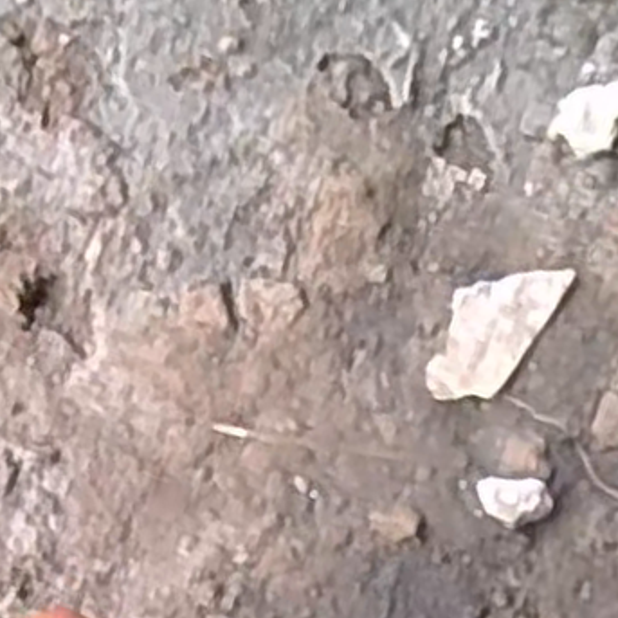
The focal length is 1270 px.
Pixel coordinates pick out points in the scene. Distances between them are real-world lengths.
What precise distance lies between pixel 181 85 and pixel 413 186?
116 mm

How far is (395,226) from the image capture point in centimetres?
58.3

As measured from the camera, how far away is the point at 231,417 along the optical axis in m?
0.56

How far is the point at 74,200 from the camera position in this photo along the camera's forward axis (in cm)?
57.2

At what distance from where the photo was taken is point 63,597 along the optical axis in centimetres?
53.2

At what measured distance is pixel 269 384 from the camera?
561 mm

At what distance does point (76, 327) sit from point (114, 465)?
0.07m

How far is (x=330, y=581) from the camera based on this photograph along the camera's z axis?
0.54 metres

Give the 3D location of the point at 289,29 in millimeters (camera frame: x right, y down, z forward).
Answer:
(-9, -130, 601)

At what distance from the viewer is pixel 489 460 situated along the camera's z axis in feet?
1.81

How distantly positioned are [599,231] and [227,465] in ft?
0.67

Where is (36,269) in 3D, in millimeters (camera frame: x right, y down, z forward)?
(-122, -18, 570)

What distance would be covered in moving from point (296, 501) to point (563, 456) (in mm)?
119

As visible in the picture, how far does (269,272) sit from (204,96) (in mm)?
87

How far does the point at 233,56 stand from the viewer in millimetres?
591

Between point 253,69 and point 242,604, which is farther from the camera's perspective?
point 253,69

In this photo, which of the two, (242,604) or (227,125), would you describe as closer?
(242,604)

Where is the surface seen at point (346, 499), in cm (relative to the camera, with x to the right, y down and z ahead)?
(1.6, 8.3, 54.7)

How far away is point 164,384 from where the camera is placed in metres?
0.56

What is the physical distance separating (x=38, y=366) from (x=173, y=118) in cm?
12.8
